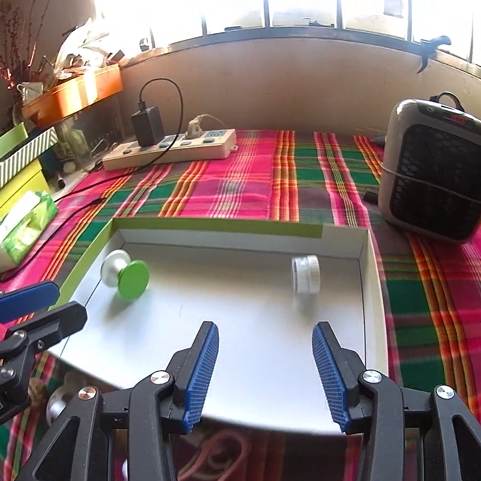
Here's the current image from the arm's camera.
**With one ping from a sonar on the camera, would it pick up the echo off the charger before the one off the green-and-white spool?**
No

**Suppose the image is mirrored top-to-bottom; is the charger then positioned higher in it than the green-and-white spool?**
No

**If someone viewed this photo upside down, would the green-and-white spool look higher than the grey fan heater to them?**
Yes

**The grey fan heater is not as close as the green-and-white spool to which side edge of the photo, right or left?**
Left

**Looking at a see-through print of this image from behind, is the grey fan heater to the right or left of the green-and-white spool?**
Left

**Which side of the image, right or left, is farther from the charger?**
Right

